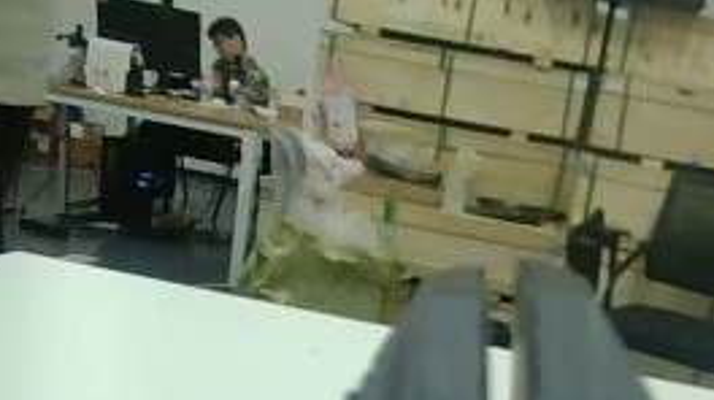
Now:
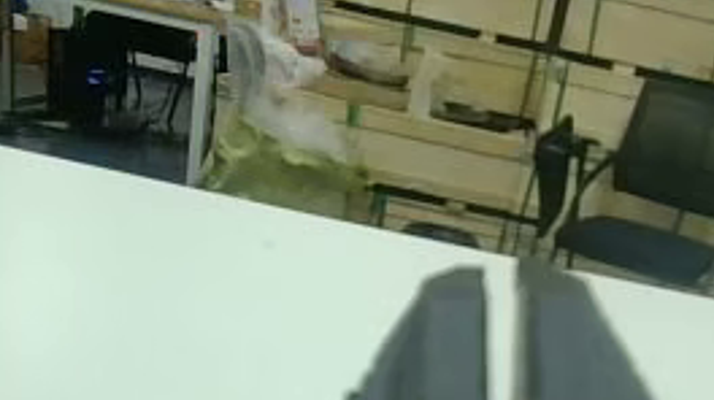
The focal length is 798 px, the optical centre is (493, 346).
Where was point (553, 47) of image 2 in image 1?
[582, 143]
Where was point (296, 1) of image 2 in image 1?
[336, 107]
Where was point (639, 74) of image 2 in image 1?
[667, 167]
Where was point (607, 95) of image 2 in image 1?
[636, 188]
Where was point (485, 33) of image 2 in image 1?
[516, 132]
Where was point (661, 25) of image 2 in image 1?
[687, 121]
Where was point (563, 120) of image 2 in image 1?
[594, 212]
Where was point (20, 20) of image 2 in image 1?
[76, 128]
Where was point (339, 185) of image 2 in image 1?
[376, 280]
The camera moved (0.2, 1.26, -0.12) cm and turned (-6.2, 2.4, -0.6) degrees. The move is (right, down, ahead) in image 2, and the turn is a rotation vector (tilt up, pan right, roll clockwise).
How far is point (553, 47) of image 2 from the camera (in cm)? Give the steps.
Same point in image 1: (582, 143)
Lens distortion: small
Corrected for the turn = (582, 143) rotated by (6.2, -2.4, 0.6) degrees = (553, 50)
Shift in y = 50 - 47 = 3 px, too small to triangulate
Estimated depth: about 294.0 cm
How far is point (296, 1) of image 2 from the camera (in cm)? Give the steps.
Same point in image 1: (336, 107)
Lens distortion: small
Corrected for the turn = (336, 107) rotated by (6.2, -2.4, 0.6) degrees = (297, 5)
Shift in y = 5 - 1 = 4 px, too small to triangulate
Estimated depth: about 293.2 cm
